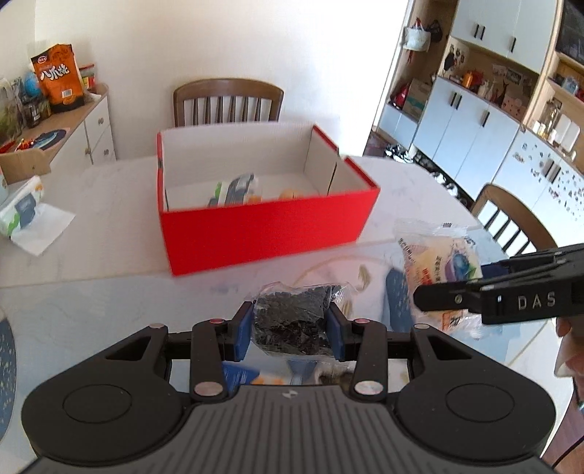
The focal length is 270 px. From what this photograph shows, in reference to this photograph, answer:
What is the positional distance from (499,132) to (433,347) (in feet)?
7.677

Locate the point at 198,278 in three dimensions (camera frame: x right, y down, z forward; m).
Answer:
(-0.113, 0.044, 0.330)

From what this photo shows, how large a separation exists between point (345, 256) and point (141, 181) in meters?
0.386

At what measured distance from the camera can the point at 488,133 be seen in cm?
163.2

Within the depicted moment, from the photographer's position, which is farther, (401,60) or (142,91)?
(401,60)

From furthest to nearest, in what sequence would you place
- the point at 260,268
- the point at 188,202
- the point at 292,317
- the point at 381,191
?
the point at 381,191
the point at 188,202
the point at 260,268
the point at 292,317

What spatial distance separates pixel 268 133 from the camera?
0.451 metres

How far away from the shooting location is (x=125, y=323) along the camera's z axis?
0.265 meters

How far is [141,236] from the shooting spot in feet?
1.179

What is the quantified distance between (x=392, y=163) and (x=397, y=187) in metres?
0.131

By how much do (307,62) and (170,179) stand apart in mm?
929

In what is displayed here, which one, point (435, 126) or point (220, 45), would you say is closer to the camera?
point (220, 45)

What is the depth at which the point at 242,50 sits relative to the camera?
0.887 meters

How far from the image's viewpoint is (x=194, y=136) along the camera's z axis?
401mm

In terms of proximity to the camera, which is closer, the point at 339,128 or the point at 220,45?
the point at 220,45

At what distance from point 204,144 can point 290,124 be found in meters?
0.153

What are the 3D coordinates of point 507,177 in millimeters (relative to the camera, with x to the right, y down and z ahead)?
(1689, -503, 1563)

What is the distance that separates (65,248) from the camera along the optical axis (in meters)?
0.312

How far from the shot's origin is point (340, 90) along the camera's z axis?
114.4 centimetres

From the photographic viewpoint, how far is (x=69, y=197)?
385 millimetres

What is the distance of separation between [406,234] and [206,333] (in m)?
0.162

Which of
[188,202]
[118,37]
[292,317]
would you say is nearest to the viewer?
[292,317]

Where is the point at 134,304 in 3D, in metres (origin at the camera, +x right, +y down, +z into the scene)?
(-0.184, 0.074, 0.285)
